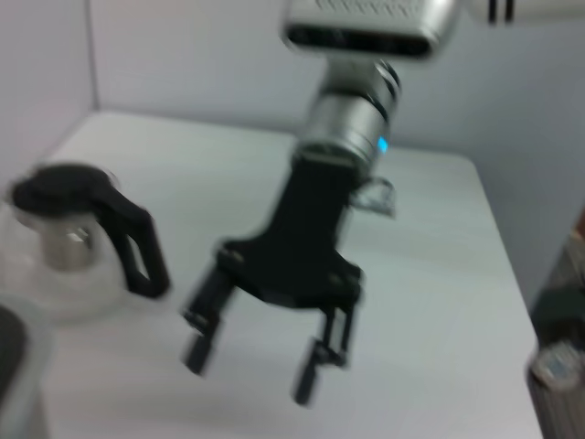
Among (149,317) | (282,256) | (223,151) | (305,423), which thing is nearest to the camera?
(282,256)

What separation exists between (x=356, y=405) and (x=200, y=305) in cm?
19.5

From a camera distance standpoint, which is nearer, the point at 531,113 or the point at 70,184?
the point at 70,184

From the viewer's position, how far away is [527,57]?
77.9 cm

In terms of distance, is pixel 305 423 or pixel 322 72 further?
pixel 322 72

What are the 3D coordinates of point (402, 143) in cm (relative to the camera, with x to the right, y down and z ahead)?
(18.0, -12.5, 86.8)

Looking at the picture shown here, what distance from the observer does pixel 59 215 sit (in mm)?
453

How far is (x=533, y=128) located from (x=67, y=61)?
2.223 feet

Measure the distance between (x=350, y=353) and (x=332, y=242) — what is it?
198mm

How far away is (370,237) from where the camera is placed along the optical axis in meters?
0.663

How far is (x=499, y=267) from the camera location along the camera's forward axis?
63.8 centimetres

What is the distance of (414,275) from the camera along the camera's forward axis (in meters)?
0.612

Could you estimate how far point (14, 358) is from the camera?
0.237 meters

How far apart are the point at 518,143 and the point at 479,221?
0.219 meters

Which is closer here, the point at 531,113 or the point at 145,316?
the point at 145,316

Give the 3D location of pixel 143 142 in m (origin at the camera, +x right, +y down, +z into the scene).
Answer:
(-0.206, -0.117, 0.804)

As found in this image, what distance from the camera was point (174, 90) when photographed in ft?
2.818

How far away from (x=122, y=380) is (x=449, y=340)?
0.301m

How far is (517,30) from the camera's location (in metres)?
0.758

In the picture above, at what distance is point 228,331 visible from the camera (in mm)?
519

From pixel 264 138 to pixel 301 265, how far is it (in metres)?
0.534

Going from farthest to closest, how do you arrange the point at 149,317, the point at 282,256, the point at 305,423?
the point at 149,317, the point at 305,423, the point at 282,256

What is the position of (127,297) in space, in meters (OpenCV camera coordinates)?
(-0.154, 0.072, 0.541)
